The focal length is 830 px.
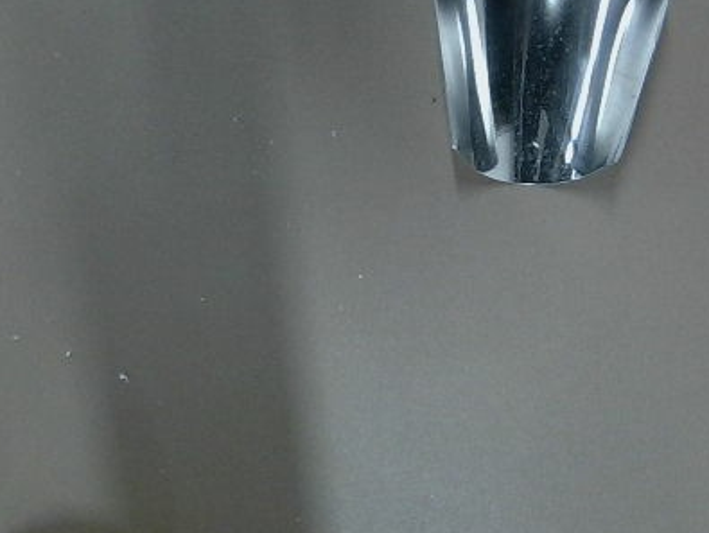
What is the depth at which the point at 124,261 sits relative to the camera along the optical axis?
37.3 centimetres

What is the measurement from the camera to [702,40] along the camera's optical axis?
0.340 metres

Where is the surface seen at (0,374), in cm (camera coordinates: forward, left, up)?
(38.4, 15.7, -4.8)

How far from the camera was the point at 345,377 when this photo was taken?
1.214 feet

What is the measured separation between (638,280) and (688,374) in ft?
0.152

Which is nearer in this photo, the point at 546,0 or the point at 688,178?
the point at 546,0

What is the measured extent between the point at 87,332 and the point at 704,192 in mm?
277

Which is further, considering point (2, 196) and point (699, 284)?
point (2, 196)

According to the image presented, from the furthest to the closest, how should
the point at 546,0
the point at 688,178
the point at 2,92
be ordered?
1. the point at 2,92
2. the point at 688,178
3. the point at 546,0

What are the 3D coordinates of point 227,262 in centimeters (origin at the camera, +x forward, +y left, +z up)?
(36.9, 5.6, 0.2)

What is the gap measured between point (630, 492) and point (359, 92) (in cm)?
21.2

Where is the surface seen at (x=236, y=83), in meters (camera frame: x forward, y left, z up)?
(0.360, 0.051, 0.080)

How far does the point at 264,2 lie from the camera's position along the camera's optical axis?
0.355 metres

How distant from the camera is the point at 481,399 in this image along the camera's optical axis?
1.199 feet

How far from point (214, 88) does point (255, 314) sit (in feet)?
0.329

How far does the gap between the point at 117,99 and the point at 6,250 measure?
8.4 centimetres

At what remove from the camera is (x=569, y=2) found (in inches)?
12.73

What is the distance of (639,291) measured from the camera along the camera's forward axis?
1.162 ft

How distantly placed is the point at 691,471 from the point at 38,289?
29.9cm

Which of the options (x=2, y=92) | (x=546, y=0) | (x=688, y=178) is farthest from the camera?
(x=2, y=92)

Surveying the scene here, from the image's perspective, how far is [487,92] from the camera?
338 millimetres

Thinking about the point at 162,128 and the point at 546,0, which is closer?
the point at 546,0

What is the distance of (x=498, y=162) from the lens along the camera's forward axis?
34.6cm
